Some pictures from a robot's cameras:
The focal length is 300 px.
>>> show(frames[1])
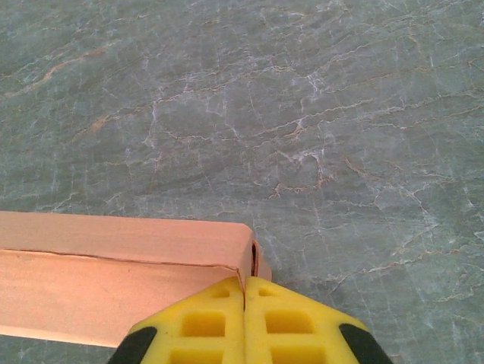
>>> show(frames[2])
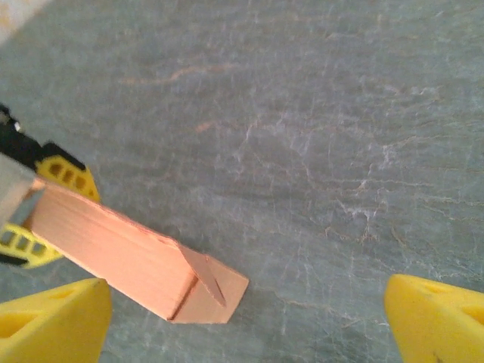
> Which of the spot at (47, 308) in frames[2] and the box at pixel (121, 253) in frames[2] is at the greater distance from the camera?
The box at pixel (121, 253) in frames[2].
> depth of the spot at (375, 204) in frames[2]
10.5in.
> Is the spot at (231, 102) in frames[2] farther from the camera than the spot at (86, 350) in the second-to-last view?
Yes.
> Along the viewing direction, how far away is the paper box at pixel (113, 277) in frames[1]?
4.3in.
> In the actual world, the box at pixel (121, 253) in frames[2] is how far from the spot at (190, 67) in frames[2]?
12.3in.
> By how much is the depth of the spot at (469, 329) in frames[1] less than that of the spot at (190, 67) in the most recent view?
10.0in.
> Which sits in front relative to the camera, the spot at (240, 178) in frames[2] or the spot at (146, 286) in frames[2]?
The spot at (146, 286) in frames[2].
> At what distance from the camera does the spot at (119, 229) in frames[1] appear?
4.6in.
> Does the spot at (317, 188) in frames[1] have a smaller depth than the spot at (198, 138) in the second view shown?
Yes.
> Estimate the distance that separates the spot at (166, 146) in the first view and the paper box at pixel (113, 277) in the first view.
6.6in.
